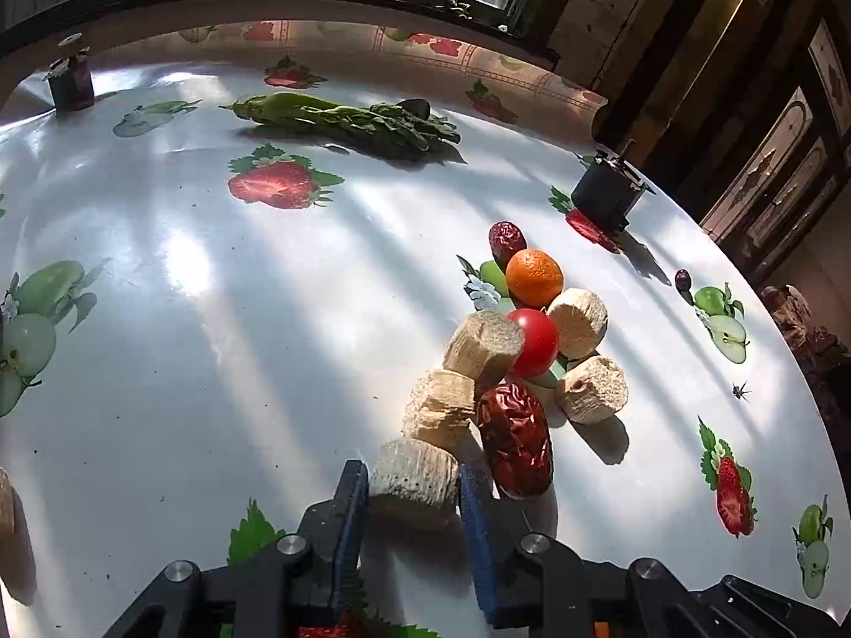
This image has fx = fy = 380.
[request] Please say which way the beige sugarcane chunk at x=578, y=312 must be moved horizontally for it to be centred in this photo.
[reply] Left
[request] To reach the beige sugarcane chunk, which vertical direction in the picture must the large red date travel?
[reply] Up
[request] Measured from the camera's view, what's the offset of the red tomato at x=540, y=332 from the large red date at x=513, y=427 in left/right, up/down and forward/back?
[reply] Right 2.1 cm / up 3.7 cm / forward 3.2 cm
